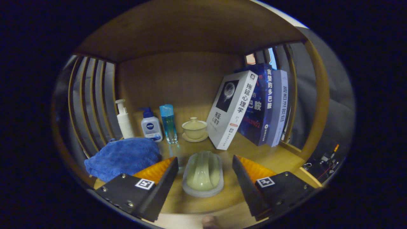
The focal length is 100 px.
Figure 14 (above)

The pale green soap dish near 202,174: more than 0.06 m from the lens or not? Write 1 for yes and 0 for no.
1
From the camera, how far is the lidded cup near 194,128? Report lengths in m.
roughly 0.300 m
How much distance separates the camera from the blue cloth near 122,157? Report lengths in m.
roughly 0.134 m
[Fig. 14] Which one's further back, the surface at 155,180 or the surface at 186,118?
the surface at 186,118
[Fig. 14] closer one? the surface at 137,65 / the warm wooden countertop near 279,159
the warm wooden countertop near 279,159
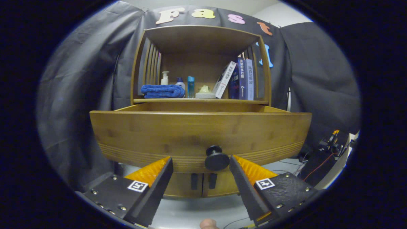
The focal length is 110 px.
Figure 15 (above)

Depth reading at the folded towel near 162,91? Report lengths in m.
roughly 0.409 m
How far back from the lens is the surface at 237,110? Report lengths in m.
roughly 0.413 m
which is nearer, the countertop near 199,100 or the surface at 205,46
the countertop near 199,100
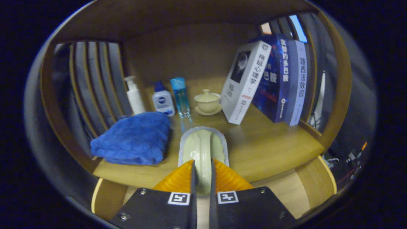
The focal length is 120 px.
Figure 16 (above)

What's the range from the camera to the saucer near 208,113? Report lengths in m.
roughly 0.357 m
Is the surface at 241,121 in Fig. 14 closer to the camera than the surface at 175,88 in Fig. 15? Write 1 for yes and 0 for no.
1
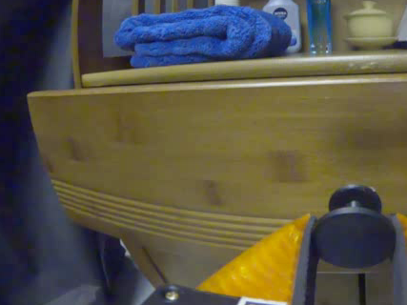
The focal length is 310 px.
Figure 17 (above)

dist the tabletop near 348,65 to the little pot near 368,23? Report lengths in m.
roughly 0.264 m
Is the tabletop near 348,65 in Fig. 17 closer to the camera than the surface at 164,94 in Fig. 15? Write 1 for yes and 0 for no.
1
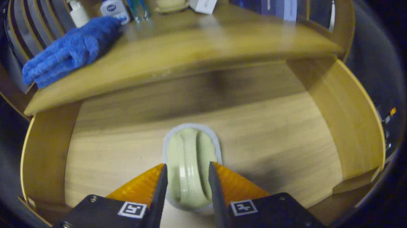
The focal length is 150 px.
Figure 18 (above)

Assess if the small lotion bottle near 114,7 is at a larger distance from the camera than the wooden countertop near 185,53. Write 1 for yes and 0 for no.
1
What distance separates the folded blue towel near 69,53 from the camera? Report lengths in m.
roughly 0.121 m
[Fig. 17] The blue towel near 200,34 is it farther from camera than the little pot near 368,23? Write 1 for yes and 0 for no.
0
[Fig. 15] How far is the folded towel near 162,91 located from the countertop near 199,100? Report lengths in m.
roughly 0.157 m
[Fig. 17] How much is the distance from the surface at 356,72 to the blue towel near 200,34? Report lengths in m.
roughly 0.165 m
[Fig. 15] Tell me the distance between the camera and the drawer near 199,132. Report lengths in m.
roughly 0.148 m
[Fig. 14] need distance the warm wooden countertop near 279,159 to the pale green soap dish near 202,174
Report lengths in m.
roughly 0.204 m
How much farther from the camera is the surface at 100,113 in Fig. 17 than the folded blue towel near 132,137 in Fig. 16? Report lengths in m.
0.085 m
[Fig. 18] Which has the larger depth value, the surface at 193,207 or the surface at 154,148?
the surface at 154,148
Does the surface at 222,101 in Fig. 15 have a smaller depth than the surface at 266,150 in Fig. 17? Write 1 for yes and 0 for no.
0
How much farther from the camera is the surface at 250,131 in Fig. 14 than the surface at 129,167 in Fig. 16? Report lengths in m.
0.116 m
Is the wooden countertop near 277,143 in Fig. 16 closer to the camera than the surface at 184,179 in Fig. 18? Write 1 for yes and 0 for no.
0
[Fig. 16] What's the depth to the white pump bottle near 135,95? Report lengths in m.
roughly 0.348 m
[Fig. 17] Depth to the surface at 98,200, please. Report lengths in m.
roughly 0.330 m
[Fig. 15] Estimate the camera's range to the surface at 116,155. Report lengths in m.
roughly 0.148 m
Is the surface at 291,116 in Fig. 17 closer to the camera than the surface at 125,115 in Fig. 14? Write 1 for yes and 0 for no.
1
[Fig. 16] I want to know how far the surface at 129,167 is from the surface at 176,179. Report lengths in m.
roughly 0.170 m
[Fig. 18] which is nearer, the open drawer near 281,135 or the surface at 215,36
the surface at 215,36
